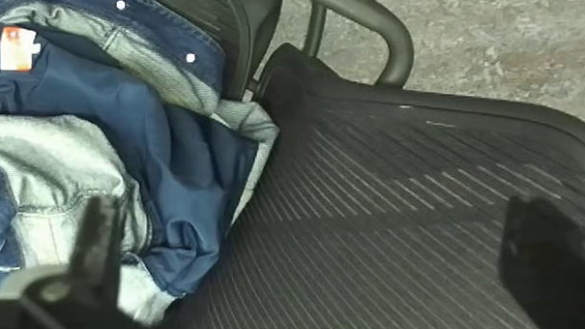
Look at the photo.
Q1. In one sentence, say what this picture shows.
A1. A blue denim garment lies draped on a dark mesh office chair, seen from above with parts of a gripper at the edge of the view.

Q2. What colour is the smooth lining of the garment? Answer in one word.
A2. Blue

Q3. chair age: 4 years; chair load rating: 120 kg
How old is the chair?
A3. 4 years

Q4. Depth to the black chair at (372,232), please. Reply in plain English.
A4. Its depth is about 663 millimetres.

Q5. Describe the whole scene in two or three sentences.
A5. A dark chair with a striped mesh seat and a curved armrest fills much of the view, standing on a mottled grey-beige floor. A blue denim garment with a dark blue lining and an orange-and-white label is bunched up on the left. Dark, blurry gripper fingers reach in at the lower left and right.

